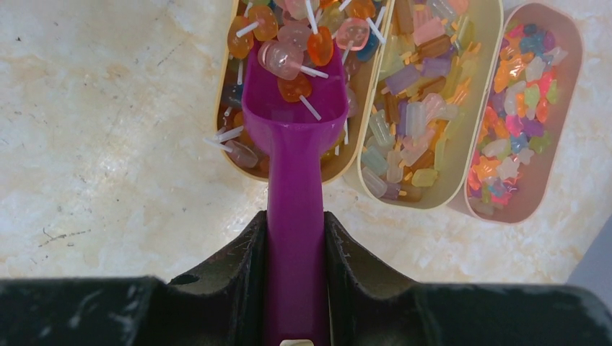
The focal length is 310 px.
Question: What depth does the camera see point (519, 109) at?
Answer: approx. 27.9 centimetres

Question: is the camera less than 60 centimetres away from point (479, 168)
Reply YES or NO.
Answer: YES

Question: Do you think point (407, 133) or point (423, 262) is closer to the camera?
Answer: point (407, 133)

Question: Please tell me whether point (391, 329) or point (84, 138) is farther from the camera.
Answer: point (84, 138)

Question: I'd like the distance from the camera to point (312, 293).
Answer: approx. 10.4 centimetres

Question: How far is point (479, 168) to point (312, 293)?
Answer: approx. 24.5 centimetres

